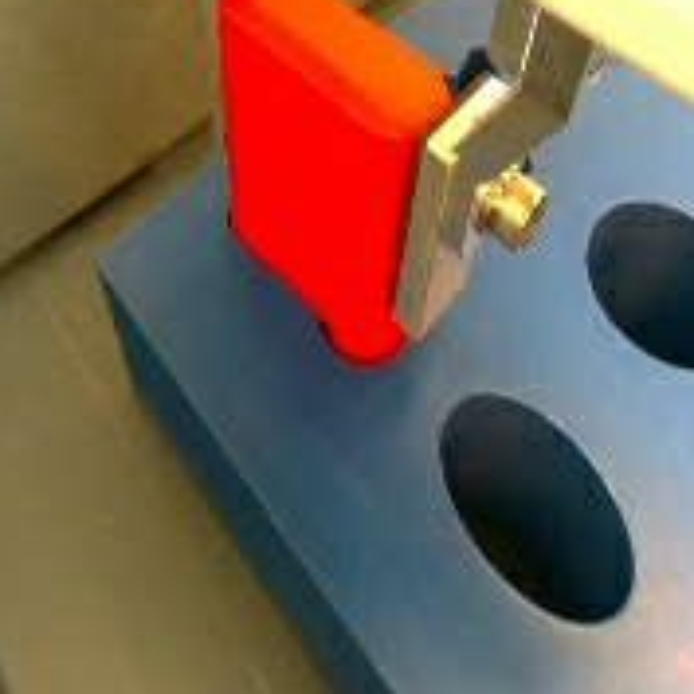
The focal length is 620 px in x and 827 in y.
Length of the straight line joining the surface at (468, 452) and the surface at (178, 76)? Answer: Roughly 0.161 metres in a straight line.
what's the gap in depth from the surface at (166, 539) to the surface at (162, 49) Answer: The surface at (162, 49) is farther by 0.056 metres.
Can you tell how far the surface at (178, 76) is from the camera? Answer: It's roughly 0.240 metres from the lens.
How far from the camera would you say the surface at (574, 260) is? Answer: Its depth is about 0.171 metres.
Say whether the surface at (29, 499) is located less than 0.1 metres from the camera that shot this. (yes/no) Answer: No.
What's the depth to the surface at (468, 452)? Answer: 0.166 metres.
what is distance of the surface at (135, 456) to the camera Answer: Estimated at 0.189 metres.
